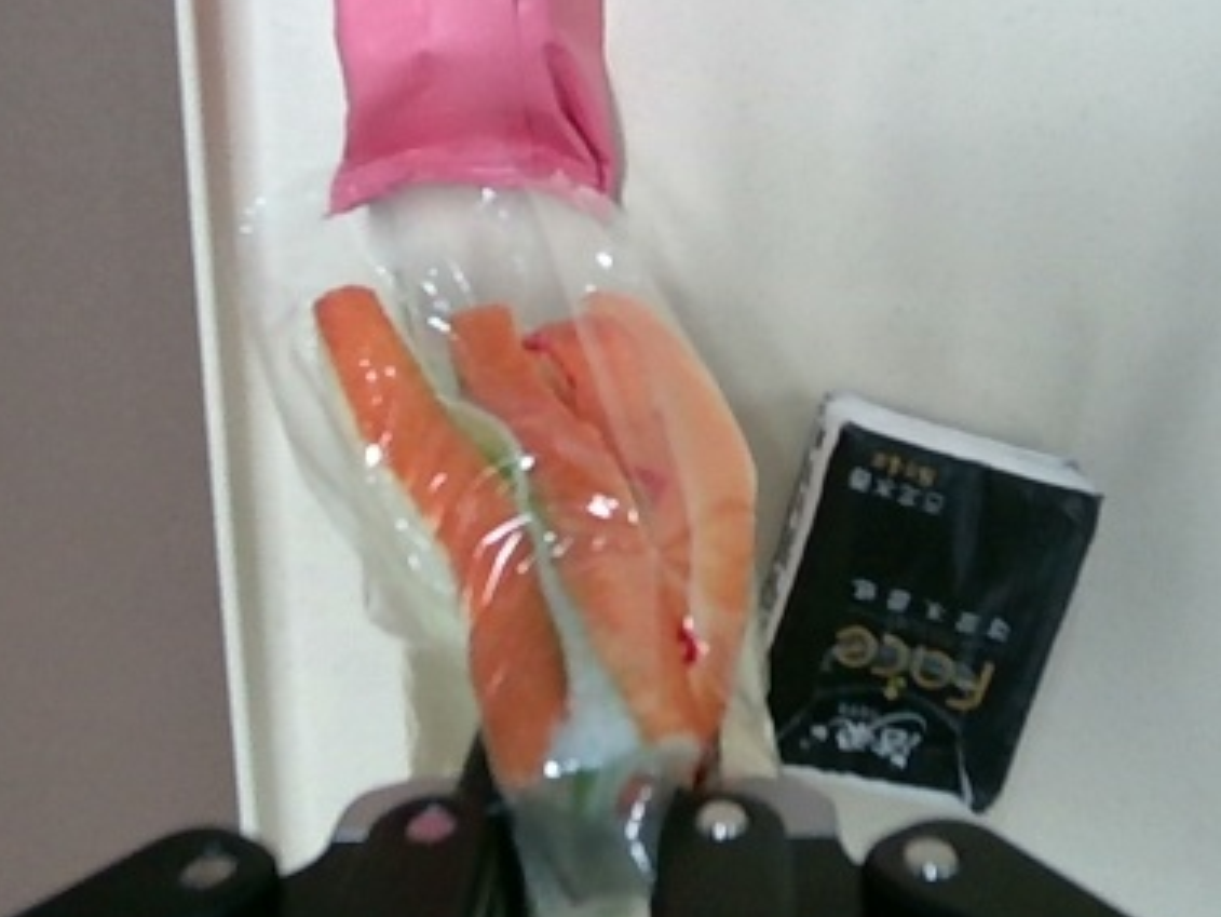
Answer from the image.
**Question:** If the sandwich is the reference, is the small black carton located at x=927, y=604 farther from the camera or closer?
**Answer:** farther

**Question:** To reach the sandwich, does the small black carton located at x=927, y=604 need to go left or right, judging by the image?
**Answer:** left

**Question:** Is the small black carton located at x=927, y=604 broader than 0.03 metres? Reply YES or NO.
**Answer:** YES

